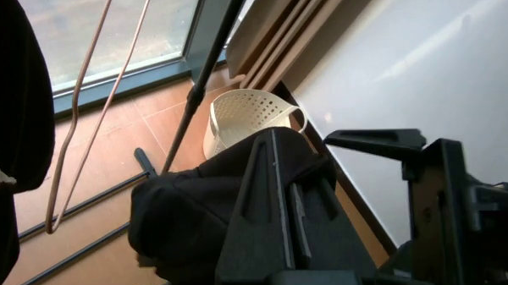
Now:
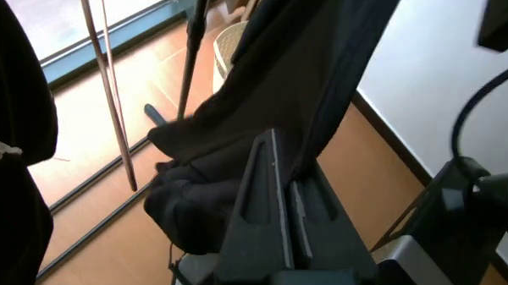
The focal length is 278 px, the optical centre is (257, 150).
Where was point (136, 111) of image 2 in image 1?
[127, 153]
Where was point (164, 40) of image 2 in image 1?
[167, 92]
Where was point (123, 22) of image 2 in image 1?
[132, 72]
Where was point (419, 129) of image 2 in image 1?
[392, 207]
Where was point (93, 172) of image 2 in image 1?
[69, 207]
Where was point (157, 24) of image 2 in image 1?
[163, 78]
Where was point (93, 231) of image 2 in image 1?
[53, 269]
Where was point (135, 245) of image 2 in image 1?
out of view
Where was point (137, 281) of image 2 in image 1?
out of view
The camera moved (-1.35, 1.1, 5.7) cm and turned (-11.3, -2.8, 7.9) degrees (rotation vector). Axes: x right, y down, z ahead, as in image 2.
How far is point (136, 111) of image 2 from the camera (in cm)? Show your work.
In image 1: (127, 153)
Lens distortion: small
With the camera's turn undone = (127, 153) rotated by (11.3, 2.8, -7.9) degrees = (140, 115)
Shift in x = 140 - 136 = 4 px, too small to triangulate
Estimated depth ≈ 118.8 cm
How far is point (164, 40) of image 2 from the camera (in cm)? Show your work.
In image 1: (167, 92)
Lens distortion: small
With the camera's turn undone = (167, 92) rotated by (11.3, 2.8, -7.9) degrees = (166, 46)
Shift in y = 46 - 40 = 6 px, too small to triangulate
Estimated depth ≈ 128.7 cm
